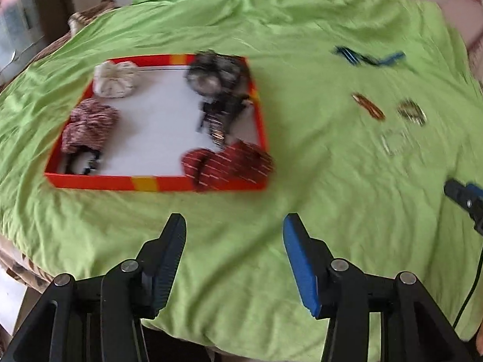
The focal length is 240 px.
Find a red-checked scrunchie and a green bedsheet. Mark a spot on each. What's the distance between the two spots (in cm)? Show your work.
Red-checked scrunchie: pixel (244, 161), depth ≈ 21.0 cm
Green bedsheet: pixel (380, 210), depth ≈ 24.1 cm
Offset in the image plane ≈ 17.4 cm
Depth offset = 24.1 − 21.0 = 3.1 cm
Total distance = √(offset in the image plane² + depth offset²) = √(17.4² + 3.1²) = 17.7 cm
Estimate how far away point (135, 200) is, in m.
0.23
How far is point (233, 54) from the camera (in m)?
0.46
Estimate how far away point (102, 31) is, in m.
0.53
